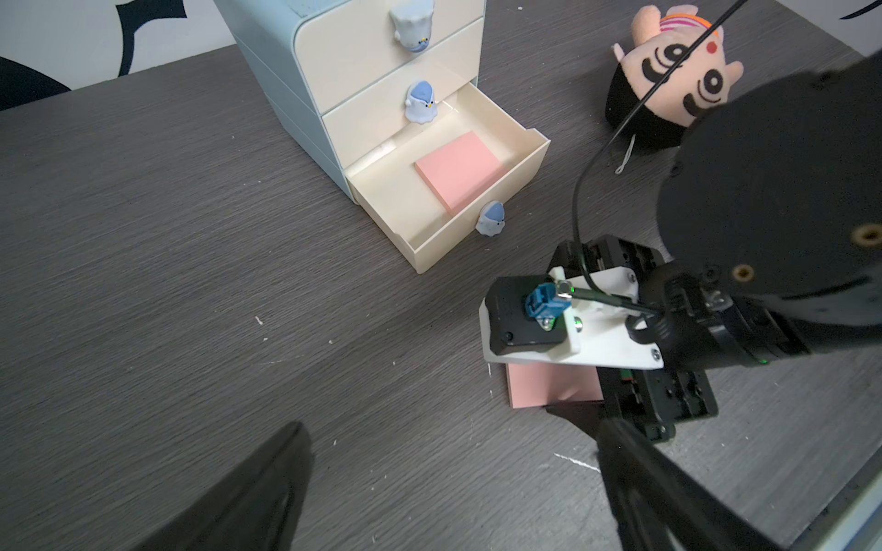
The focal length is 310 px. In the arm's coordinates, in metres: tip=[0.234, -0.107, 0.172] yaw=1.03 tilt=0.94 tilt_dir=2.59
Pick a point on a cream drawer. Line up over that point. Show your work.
Cream drawer: pixel (363, 121)
Where the gripper would land: (446, 434)
Gap right in the image ~ -0.065 m
Gap up in the image ~ 0.209 m
Image right, in the arm's axes = (cos(yaw), sin(yaw)) = (cos(1.03), sin(1.03)) = (0.515, 0.857)
Image up, in the arm's axes = (-sin(yaw), cos(yaw)) = (-0.857, 0.515)
Move = gap right * image right + gap up * image up = -0.065 * (0.515, 0.857) + 0.209 * (-0.857, 0.515) = (-0.213, 0.052) m
New position = tip + move = (0.234, -0.107) + (-0.213, 0.052) = (0.021, -0.055) m
Distance to move = sqrt((-0.213)**2 + 0.052**2) = 0.219 m
Lined up before the move (within 0.02 m)? 0.219 >= 0.02, so no
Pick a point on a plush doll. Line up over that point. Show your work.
Plush doll: pixel (696, 88)
Where the gripper would land: (446, 434)
Gap right in the image ~ 0.237 m
Gap up in the image ~ 0.271 m
Image right, in the arm's axes = (cos(yaw), sin(yaw)) = (cos(1.03), sin(1.03)) = (0.515, 0.857)
Image up, in the arm's axes = (-sin(yaw), cos(yaw)) = (-0.857, 0.515)
Move = gap right * image right + gap up * image up = 0.237 * (0.515, 0.857) + 0.271 * (-0.857, 0.515) = (-0.110, 0.343) m
New position = tip + move = (0.234, -0.107) + (-0.110, 0.343) = (0.124, 0.236) m
Distance to move = sqrt((-0.110)**2 + 0.343**2) = 0.360 m
Lined up before the move (within 0.02 m)? 0.360 >= 0.02, so no
